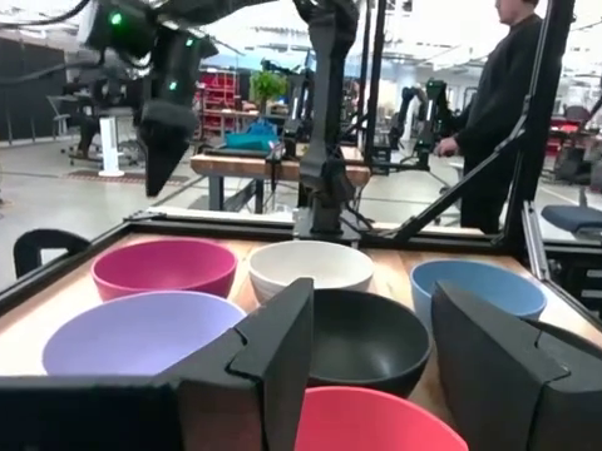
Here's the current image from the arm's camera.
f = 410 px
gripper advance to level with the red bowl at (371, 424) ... 4.4 in
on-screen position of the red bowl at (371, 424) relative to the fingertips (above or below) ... below
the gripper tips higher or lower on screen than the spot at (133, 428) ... higher
